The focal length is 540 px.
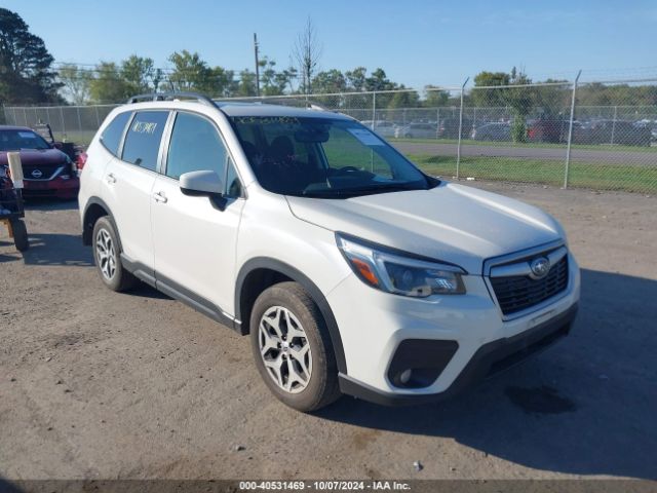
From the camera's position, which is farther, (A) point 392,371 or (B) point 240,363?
(B) point 240,363

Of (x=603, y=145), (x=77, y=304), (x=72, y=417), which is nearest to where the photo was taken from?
(x=72, y=417)

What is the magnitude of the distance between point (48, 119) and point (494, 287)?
3350 centimetres

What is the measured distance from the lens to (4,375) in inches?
151

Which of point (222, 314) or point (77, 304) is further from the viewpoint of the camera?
point (77, 304)

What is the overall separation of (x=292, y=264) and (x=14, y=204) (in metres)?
5.58

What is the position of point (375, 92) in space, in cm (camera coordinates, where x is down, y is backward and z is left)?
(-416, -1457, -127)

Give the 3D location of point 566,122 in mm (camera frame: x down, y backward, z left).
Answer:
(-3851, -16734, -7398)

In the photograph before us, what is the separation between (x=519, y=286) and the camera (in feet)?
9.91

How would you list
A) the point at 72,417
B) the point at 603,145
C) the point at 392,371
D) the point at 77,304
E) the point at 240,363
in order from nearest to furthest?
the point at 392,371
the point at 72,417
the point at 240,363
the point at 77,304
the point at 603,145

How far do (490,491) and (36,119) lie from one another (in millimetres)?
34773

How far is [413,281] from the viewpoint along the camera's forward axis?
9.12ft

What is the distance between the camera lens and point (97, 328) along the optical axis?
4.66 metres

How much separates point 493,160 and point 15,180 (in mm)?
15645

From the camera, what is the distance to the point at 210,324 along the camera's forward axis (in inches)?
187

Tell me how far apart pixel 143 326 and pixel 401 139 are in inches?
768

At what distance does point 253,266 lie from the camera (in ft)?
11.1

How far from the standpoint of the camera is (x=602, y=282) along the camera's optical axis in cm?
568

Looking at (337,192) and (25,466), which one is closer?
(25,466)

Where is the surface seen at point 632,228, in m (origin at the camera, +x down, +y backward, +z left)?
(-0.27, -8.10, -4.59)

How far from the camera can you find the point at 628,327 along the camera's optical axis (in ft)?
15.0

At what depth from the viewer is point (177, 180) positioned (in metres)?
4.18

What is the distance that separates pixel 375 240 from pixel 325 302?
1.41 ft
